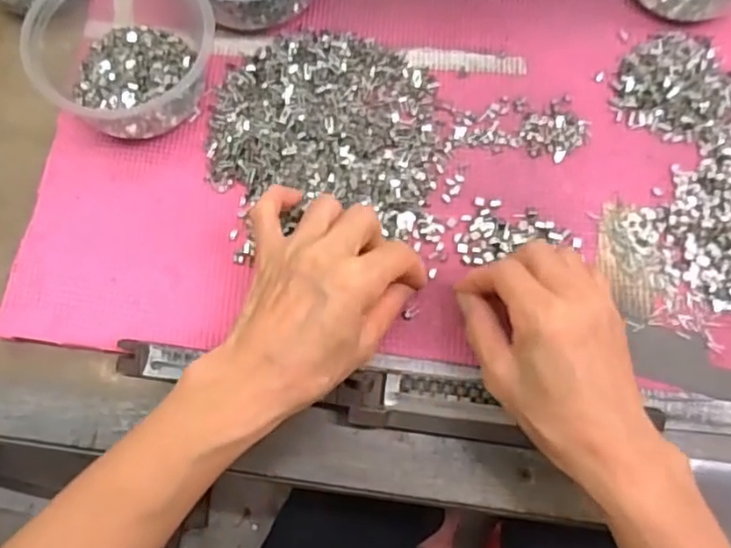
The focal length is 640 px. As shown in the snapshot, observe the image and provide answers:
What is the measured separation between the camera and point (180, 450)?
0.971 ft

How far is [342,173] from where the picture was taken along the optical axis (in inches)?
16.18

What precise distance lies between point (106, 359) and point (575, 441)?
0.882 ft

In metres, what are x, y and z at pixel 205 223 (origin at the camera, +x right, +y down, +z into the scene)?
(-0.105, -0.033, 0.411)

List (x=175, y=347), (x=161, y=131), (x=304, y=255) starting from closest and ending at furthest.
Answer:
(x=304, y=255) → (x=175, y=347) → (x=161, y=131)

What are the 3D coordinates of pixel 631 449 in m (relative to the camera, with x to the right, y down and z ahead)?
(0.122, 0.081, 0.309)

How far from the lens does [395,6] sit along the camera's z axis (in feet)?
1.55

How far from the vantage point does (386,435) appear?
0.38 m

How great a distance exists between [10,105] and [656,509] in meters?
0.47

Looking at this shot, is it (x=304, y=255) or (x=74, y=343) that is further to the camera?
(x=74, y=343)

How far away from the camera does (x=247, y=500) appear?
101.7 centimetres

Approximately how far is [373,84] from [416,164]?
6.7cm

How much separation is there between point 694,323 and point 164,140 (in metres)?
0.35

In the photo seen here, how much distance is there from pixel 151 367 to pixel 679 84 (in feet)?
1.27

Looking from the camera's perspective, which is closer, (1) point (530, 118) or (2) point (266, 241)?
(2) point (266, 241)

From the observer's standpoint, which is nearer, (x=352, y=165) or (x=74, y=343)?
(x=74, y=343)

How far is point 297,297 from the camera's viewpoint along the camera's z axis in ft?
1.06

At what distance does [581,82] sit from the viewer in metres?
0.46

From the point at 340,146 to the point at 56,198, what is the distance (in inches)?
7.43

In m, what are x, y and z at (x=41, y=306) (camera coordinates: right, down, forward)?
(-0.201, 0.020, 0.382)

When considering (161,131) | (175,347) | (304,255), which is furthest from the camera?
(161,131)

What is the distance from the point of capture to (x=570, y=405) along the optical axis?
1.023ft

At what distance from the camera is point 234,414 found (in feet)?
1.00
